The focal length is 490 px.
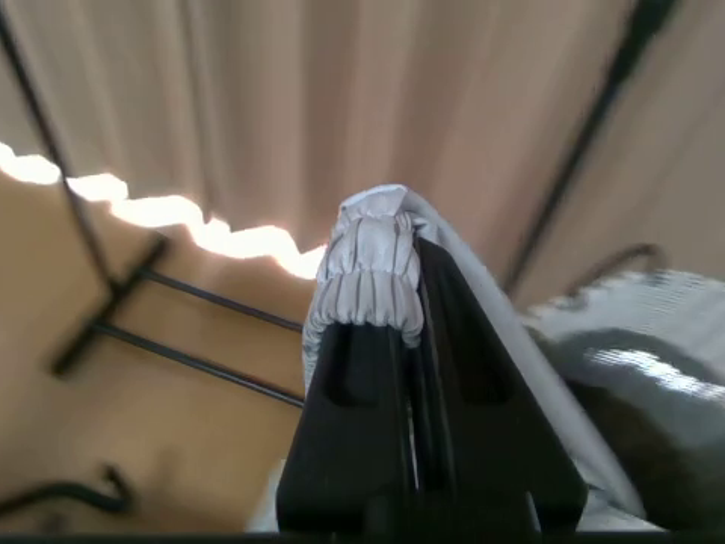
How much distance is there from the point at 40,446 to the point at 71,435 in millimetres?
50

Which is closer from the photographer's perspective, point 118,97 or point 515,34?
point 515,34

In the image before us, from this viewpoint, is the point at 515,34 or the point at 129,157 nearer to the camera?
the point at 515,34

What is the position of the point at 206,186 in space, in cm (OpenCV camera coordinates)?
(-35.3, -19.5, 110.4)

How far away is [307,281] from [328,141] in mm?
325

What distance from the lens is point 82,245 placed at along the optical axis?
1.073 meters

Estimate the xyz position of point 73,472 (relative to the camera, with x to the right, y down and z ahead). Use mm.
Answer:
(-486, 337, 808)

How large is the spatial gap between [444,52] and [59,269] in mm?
887

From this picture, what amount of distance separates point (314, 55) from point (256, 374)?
59.1cm

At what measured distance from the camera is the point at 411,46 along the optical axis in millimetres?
761

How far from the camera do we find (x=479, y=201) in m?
0.947

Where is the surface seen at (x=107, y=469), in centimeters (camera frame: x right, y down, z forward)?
(-43.0, 33.4, 81.4)

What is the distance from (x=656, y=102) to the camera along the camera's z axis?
73.1 cm

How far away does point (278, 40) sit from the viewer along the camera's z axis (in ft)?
2.643

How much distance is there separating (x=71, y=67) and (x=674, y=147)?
110.5 cm

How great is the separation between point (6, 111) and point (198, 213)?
0.465 m

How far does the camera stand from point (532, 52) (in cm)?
72.1

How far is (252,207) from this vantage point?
3.615 feet

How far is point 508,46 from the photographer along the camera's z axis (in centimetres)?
72.2

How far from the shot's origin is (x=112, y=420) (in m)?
0.863
